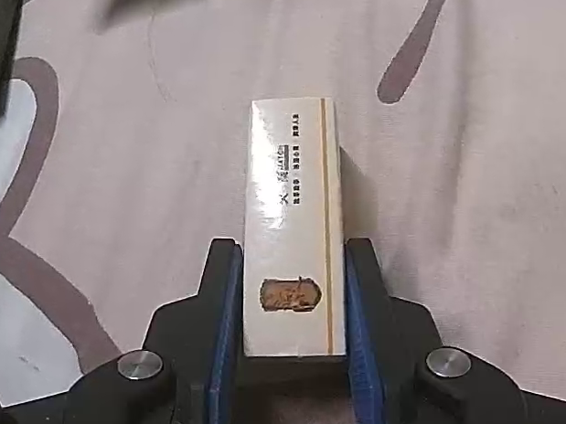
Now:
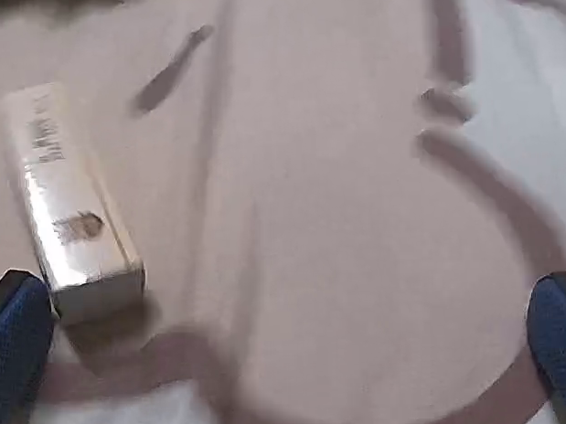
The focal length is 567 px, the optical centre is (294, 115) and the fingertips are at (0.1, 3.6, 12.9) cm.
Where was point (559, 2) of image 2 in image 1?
out of view
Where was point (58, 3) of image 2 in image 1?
out of view
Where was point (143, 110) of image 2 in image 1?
[391, 86]
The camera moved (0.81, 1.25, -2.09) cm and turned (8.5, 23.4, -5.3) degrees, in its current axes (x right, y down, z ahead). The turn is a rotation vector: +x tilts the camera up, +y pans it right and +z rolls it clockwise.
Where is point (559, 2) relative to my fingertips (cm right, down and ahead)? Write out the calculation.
Match in image 1: out of view, so can't triangulate
Depth ≈ 18.8 cm
Right of the camera ≈ 9.7 cm
Down from the camera ≈ -4.1 cm
Offset = (right, down, depth) − fingertips = (9.7, -4.1, 18.8) − (0.1, 3.6, 12.9) = (9.6, -7.7, 5.9) cm
Would the fingertips close on that exact spot? no
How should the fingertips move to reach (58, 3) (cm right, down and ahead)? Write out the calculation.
Match in image 1: out of view, so can't triangulate
Depth ≈ 18.9 cm
Right of the camera ≈ -8.5 cm
Down from the camera ≈ -4.0 cm
Offset = (right, down, depth) − fingertips = (-8.5, -4.0, 18.9) − (0.1, 3.6, 12.9) = (-8.6, -7.6, 6.0) cm
Would the fingertips close on that exact spot? no
